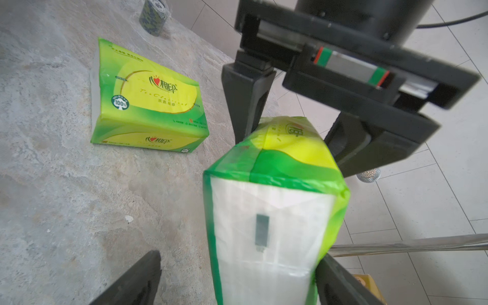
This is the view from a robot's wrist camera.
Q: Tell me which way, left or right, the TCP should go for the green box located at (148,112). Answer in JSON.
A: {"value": "left"}
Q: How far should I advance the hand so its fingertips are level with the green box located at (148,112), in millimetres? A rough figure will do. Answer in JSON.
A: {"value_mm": 143}
